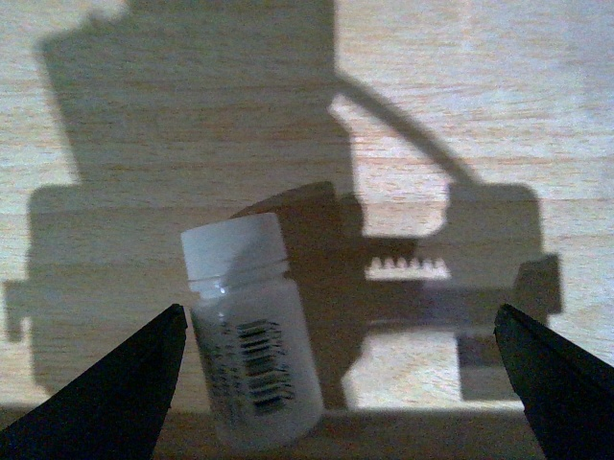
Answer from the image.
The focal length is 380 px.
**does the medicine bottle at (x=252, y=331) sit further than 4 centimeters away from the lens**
yes

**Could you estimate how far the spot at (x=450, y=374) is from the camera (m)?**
0.118 meters

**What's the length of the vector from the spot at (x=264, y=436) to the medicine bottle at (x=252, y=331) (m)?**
0.023 meters

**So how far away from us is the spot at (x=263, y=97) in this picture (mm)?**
113 millimeters

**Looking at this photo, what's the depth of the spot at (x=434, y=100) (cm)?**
11.2 centimeters

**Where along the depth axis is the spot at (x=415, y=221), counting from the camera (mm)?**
115 millimeters

